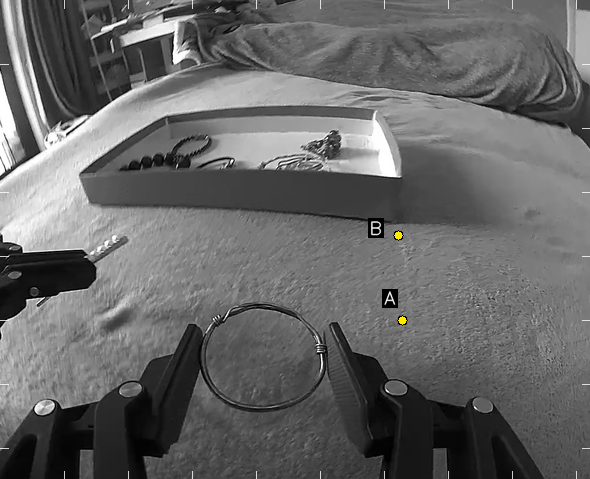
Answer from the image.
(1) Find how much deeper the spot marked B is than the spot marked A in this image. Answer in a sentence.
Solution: The extra depth of the spot marked B over the spot marked A is 5.6 cm.
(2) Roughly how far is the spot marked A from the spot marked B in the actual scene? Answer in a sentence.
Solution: The direct distance between the spot marked A and the spot marked B works out to 7.4 cm.
